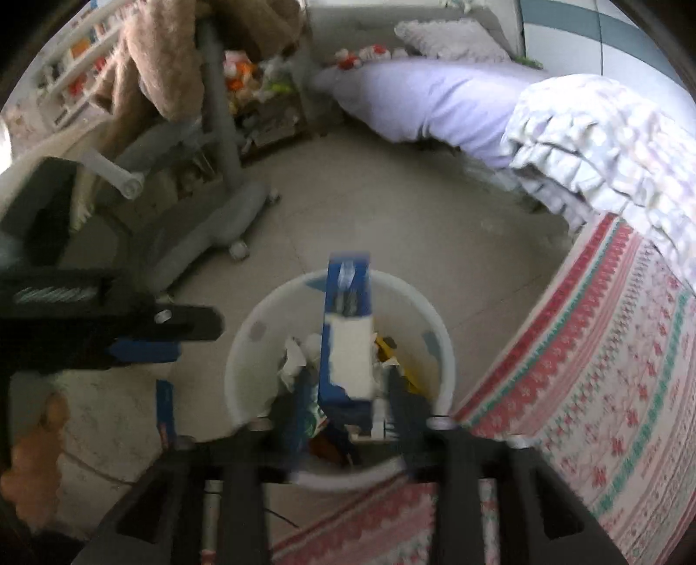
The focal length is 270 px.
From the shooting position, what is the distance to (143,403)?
44.2 centimetres

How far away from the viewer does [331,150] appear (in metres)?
1.104

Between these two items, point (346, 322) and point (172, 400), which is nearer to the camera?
point (346, 322)

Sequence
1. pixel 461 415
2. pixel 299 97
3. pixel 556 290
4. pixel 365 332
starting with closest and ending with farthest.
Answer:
pixel 365 332 → pixel 461 415 → pixel 556 290 → pixel 299 97

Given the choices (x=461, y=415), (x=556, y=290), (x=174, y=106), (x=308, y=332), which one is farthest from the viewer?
(x=174, y=106)

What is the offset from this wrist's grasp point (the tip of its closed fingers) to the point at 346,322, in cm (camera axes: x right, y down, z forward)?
(-0.3, -2.8, 0.7)

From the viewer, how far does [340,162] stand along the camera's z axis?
101.2cm

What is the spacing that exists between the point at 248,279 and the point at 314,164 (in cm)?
62.9

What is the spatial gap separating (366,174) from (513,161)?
2.269 feet

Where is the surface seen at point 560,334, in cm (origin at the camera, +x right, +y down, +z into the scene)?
(16.2, 2.2, 15.9)

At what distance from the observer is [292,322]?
0.257 m

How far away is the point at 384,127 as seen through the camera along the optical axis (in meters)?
0.797

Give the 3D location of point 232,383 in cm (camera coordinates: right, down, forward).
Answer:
(-9.6, 6.5, 20.0)

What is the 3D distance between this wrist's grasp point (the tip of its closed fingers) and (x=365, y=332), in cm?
2.4

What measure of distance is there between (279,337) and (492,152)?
1.765 ft

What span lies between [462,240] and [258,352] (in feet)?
2.043

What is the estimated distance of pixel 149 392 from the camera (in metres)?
0.475

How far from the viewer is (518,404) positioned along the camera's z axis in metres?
0.143

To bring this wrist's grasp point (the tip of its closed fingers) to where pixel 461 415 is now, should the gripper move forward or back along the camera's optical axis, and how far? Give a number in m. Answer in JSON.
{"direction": "forward", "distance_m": 0.028}

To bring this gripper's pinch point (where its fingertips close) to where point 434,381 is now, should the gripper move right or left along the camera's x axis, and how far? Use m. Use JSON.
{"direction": "right", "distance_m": 0.062}

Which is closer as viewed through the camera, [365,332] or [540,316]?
[365,332]

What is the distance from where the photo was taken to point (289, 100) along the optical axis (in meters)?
1.128

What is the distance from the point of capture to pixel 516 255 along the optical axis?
23.82 inches

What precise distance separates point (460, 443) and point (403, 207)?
0.801m

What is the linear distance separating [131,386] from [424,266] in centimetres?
74.7

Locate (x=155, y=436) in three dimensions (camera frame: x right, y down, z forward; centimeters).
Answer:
(-45.1, 30.6, 44.6)

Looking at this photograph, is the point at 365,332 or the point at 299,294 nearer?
the point at 365,332
